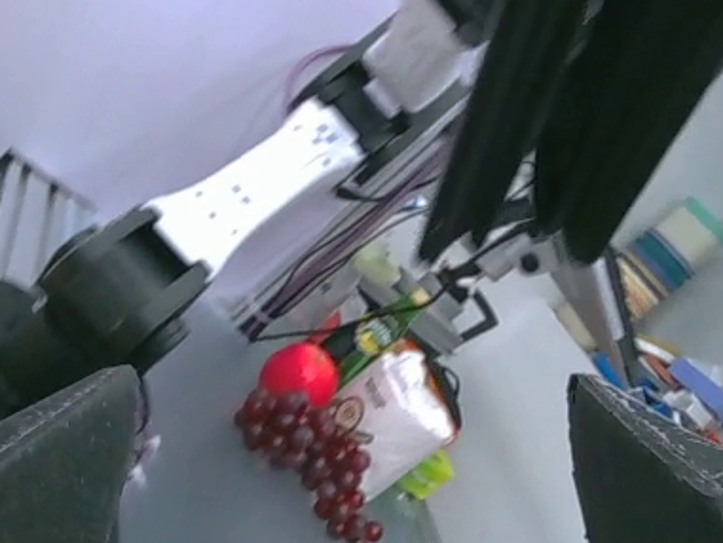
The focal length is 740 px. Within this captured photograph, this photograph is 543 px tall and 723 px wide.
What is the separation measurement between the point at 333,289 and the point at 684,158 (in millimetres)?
2171

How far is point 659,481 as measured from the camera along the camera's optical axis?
0.316ft

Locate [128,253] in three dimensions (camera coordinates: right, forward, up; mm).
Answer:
(-139, 447, 11)

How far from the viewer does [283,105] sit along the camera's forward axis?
0.757 m

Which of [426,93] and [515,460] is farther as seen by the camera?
[515,460]

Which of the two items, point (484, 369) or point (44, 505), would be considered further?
point (484, 369)

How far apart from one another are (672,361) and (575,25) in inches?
106.86

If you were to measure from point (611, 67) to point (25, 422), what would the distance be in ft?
0.440

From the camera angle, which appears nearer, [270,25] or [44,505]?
[44,505]

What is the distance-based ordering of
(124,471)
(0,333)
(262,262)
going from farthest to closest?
(262,262)
(0,333)
(124,471)

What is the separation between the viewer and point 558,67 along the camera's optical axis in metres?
0.151

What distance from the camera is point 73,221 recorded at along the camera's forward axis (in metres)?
0.717

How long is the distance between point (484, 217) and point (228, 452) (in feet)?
1.686

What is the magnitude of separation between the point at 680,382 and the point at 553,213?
261.1cm

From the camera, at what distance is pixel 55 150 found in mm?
715

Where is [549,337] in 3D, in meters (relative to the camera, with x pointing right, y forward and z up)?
(0.732, 2.856, -0.255)

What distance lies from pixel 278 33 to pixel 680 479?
0.680 m

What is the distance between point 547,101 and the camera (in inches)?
6.24

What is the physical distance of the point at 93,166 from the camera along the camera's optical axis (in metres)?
0.735

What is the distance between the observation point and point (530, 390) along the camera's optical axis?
9.122ft

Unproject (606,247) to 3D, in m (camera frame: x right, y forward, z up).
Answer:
(0.065, 0.194, 0.006)

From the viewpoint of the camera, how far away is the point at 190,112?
73.1 centimetres

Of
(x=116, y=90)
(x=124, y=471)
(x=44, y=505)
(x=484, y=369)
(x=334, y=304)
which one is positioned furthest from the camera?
(x=484, y=369)
